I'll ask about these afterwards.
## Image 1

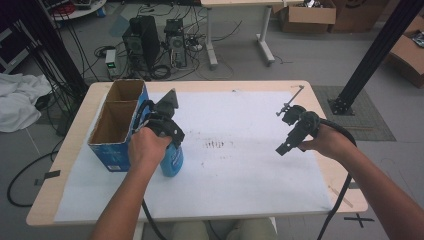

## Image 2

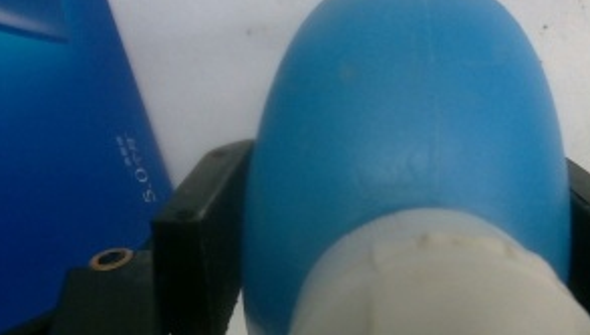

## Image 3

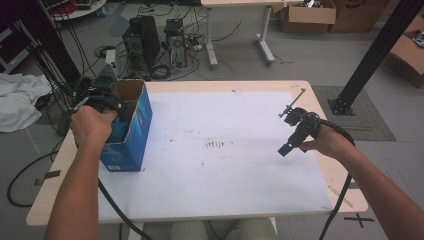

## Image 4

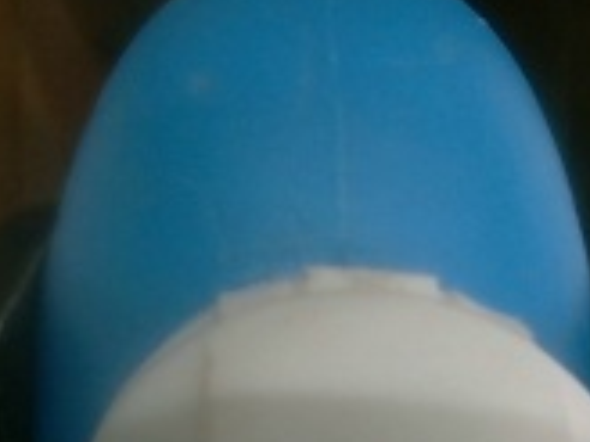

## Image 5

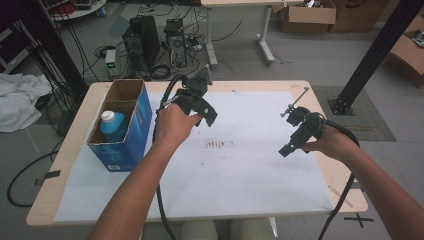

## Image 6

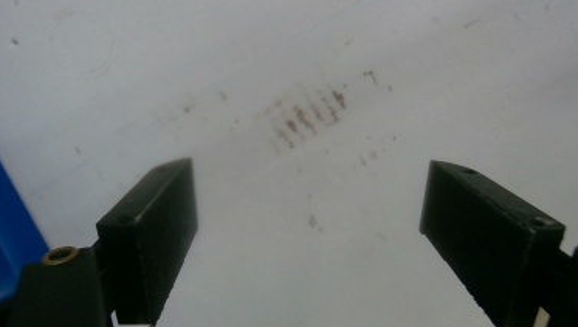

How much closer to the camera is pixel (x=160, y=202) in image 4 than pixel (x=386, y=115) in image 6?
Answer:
8.3 in.
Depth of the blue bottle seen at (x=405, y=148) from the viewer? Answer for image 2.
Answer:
Roughly 2.7 in.
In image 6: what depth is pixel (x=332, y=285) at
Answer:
Roughly 10.9 in.
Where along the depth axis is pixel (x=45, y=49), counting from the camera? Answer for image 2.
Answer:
Roughly 6.4 in.
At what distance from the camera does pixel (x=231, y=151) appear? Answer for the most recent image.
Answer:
Roughly 10.8 in.
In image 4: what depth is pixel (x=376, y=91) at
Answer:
Roughly 3.1 in.
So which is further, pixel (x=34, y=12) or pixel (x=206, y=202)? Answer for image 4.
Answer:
Pixel (x=34, y=12).
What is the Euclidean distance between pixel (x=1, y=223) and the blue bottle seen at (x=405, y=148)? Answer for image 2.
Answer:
Roughly 4.5 in.
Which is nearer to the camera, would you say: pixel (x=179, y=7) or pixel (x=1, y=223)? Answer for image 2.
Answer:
Pixel (x=1, y=223).
